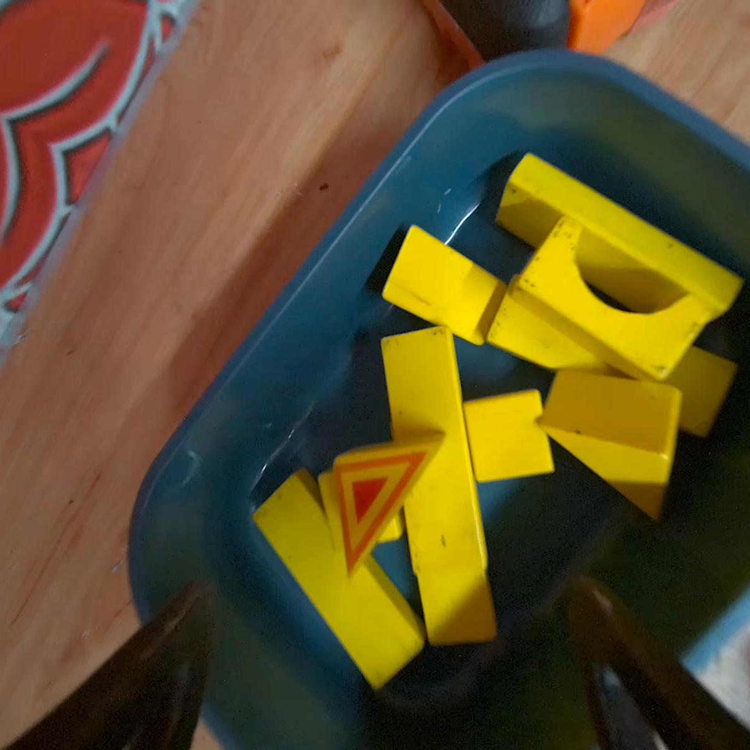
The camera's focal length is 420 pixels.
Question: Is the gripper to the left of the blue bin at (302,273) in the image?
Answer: no

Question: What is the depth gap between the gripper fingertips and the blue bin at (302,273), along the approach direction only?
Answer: Close to 8.4 cm.

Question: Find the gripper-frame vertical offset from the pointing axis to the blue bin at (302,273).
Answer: The gripper should go 4.8 cm up.

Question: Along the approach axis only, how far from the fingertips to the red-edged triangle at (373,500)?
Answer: 4.7 cm along the approach axis.

